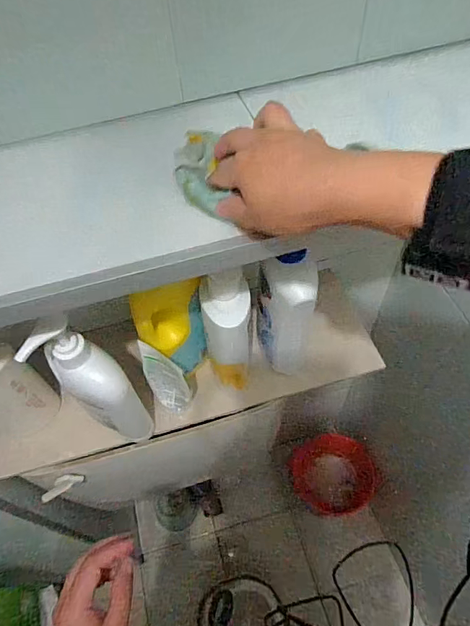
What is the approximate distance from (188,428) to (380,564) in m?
0.46

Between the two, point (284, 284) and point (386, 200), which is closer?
point (386, 200)

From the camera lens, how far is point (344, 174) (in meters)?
0.24

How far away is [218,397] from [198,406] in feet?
0.11

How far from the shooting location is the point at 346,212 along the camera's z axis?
9.20 inches

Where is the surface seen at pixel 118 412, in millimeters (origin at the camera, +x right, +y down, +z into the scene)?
(-145, 123, 516)

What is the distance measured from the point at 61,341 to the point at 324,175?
0.32 m

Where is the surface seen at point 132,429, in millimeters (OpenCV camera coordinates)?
(-139, 158, 563)

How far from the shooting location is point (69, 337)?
436 mm

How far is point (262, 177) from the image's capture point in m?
0.27

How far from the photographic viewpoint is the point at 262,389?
2.121 feet

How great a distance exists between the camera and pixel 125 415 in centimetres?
53.4

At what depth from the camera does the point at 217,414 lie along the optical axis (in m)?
0.63

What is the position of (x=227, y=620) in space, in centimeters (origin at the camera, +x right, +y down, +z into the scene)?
(-1.5, 58.4, 78.7)

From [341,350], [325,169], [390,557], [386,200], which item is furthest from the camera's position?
[390,557]

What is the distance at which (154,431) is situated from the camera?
0.60 m

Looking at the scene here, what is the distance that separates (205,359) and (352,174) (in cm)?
44.4

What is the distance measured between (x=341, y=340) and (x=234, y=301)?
0.916ft

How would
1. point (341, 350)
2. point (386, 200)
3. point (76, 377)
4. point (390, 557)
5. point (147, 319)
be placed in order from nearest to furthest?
point (386, 200)
point (76, 377)
point (147, 319)
point (341, 350)
point (390, 557)

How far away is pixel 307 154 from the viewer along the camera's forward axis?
26.1 centimetres

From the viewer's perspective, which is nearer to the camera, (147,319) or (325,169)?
(325,169)

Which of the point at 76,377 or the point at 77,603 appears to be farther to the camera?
the point at 76,377

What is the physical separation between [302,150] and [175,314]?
310 mm
